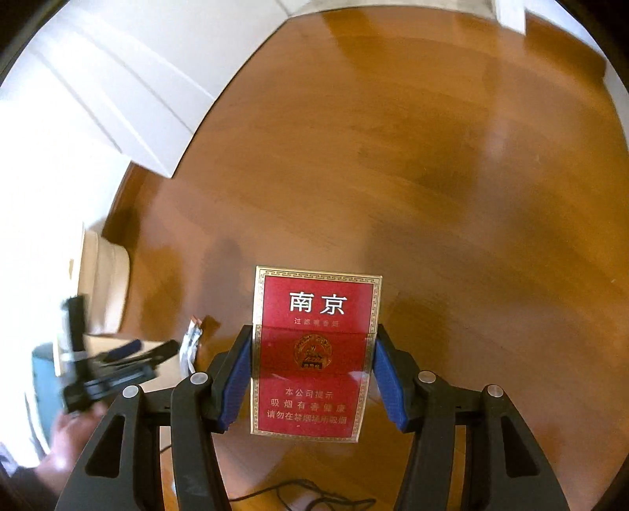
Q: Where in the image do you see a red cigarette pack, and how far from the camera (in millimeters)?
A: [315, 354], 114mm
